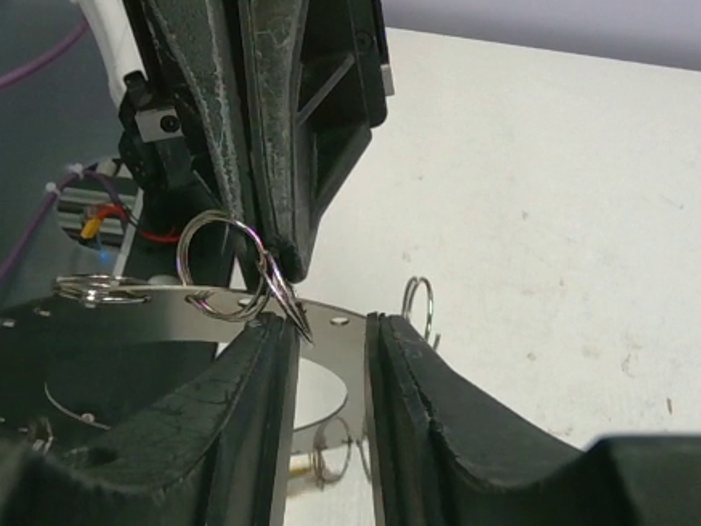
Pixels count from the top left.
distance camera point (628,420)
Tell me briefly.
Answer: It's roughly 52.5 cm from the lens.
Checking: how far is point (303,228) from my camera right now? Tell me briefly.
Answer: Approximately 15.3 cm.
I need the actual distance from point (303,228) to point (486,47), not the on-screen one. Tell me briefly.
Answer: approx 63.7 cm
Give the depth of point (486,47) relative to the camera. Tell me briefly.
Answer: About 73.1 cm.
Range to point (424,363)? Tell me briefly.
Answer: Depth: 11.1 cm.
